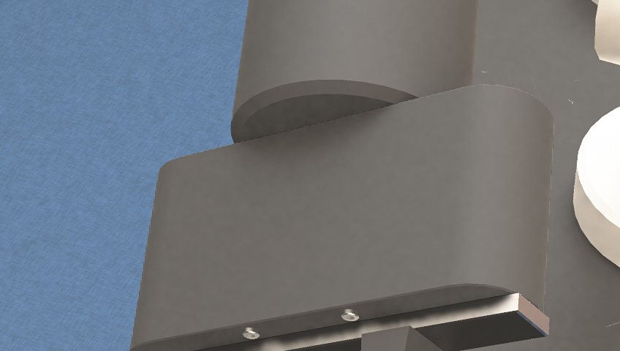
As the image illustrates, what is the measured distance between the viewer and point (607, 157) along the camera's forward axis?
1.113 meters

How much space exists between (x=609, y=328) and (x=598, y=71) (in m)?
0.218

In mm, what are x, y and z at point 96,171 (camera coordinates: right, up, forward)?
(-270, 5, 2531)

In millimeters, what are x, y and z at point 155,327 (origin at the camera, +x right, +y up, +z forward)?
(-46, -45, 590)

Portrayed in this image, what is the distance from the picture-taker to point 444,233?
21.41 inches

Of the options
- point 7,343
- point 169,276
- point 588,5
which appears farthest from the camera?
point 7,343

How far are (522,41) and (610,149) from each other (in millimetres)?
151

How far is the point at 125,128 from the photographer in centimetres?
259.3

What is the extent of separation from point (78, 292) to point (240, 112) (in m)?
1.801

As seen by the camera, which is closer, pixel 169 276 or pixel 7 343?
pixel 169 276

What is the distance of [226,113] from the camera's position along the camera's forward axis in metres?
2.615

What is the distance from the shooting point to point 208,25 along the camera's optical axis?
275.5 centimetres

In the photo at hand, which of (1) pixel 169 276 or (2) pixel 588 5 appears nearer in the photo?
(1) pixel 169 276

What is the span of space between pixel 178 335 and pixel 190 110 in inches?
80.44

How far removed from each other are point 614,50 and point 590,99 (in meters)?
0.184

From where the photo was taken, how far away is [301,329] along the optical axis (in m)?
0.569

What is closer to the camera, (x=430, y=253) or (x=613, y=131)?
(x=430, y=253)

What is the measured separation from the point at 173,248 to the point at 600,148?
557 millimetres

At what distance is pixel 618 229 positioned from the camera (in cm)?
107.8

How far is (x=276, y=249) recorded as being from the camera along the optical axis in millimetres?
577

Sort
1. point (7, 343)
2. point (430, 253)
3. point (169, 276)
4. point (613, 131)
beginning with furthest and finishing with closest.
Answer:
point (7, 343) > point (613, 131) > point (169, 276) > point (430, 253)

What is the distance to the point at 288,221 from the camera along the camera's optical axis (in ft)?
1.901

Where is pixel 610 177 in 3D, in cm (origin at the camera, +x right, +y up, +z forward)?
(16.5, -0.1, 110.0)
